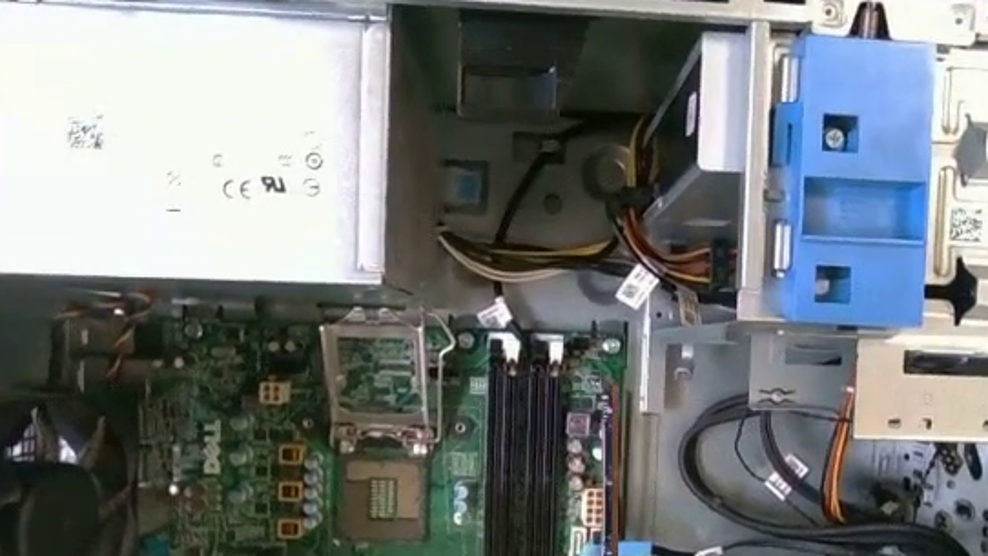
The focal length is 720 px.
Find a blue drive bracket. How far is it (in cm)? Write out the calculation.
Position in the image: (854, 133)
Edge pixels: (844, 322), (856, 38)
Apparent span = √((856 − 844)² + (322 − 38)²) = 284 px
Real span ≈ 8.0 cm
Depth = focal length × real span ÷ apparent span = 720 × 8.0 ÷ 284 = 20.3 cm
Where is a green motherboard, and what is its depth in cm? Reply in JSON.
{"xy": [314, 542], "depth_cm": 35.7}
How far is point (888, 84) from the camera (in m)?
0.20
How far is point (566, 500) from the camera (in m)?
0.36
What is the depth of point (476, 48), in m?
0.21
